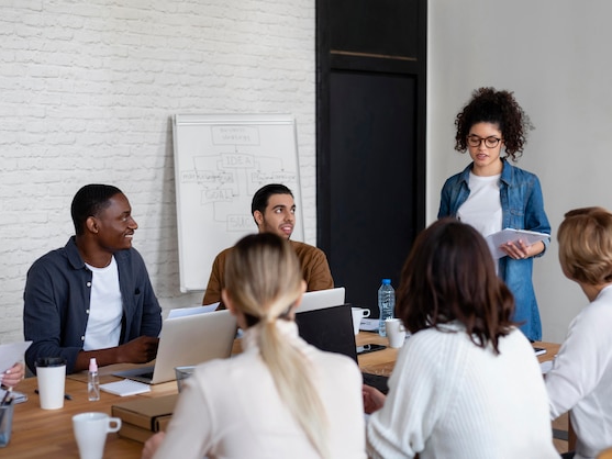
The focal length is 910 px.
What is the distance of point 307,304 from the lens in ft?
9.52

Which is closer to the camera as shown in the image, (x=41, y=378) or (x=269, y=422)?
(x=269, y=422)

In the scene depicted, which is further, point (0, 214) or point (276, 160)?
point (276, 160)

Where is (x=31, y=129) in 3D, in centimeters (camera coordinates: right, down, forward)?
(-136, -50, 448)

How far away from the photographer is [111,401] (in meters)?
2.47

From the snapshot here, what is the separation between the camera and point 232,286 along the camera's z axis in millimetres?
1624

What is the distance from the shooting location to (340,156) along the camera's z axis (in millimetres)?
5922

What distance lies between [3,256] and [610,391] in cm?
310

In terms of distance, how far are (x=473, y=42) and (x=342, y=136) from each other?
3.69 feet

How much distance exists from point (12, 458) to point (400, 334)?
1633mm

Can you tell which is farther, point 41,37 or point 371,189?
point 371,189

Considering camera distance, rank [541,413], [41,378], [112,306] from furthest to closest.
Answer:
[112,306], [41,378], [541,413]

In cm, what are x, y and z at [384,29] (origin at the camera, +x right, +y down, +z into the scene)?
(52, -134, 606)

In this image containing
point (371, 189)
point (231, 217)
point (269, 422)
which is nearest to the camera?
point (269, 422)

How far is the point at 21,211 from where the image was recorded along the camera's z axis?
4464 millimetres

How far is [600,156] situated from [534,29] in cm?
94

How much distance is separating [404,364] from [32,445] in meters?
0.88

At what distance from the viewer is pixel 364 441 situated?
1.70m

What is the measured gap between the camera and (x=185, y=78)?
16.8ft

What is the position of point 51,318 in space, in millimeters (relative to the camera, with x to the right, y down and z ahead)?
(-862, 303, 3068)

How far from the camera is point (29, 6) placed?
4441 mm

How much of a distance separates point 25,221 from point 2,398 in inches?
98.3

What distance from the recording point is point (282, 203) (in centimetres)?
402
